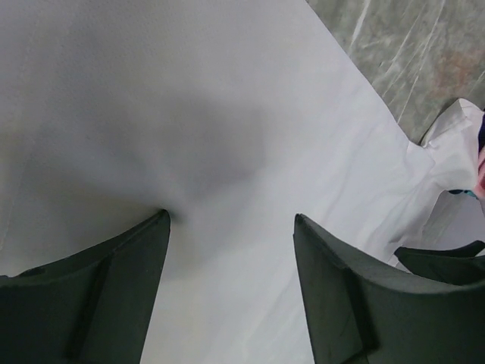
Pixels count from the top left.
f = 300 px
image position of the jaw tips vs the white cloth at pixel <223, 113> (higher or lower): lower
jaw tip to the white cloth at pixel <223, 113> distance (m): 0.052
